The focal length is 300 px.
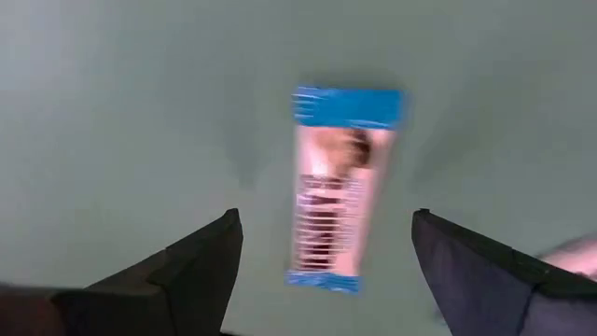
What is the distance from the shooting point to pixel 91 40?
89 mm

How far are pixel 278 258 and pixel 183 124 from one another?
7.8cm

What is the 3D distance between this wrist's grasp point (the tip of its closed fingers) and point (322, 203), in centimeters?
1.6

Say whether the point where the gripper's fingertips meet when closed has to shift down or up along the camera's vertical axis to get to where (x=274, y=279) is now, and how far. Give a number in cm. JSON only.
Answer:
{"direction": "down", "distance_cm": 3.7}

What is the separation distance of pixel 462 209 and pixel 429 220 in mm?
41

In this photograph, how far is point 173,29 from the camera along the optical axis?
0.087 m

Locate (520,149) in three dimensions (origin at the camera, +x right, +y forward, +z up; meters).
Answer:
(0.080, 0.109, 0.008)

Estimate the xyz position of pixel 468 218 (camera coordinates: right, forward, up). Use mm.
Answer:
(73, 130, -21)

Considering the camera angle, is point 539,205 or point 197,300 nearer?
point 197,300

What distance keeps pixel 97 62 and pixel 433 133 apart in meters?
0.112

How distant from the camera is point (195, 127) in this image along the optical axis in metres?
0.105

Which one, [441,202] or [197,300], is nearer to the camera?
[197,300]

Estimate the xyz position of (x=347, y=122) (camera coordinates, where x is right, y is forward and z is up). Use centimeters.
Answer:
(1.6, 10.2, 1.6)

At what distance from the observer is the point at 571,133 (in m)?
0.106

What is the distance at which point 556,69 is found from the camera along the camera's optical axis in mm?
93

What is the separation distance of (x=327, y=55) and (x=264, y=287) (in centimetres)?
12.3

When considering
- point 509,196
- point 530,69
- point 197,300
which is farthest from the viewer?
point 509,196

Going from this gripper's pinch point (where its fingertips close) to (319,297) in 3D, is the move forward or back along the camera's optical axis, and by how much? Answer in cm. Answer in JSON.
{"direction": "forward", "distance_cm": 5.6}

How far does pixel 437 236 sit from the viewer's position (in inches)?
3.49

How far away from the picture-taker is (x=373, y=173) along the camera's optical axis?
0.115 metres

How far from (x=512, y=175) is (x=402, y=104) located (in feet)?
0.188

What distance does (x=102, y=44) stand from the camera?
8.9 centimetres

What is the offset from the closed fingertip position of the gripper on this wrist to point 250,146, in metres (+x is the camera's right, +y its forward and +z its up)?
(-0.028, 0.000, 0.028)

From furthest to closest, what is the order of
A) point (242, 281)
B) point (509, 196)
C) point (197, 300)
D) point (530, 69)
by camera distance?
point (242, 281), point (509, 196), point (530, 69), point (197, 300)

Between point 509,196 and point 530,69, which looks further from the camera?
point 509,196

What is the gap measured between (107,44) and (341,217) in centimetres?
10.2

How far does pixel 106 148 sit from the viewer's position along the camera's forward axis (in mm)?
111
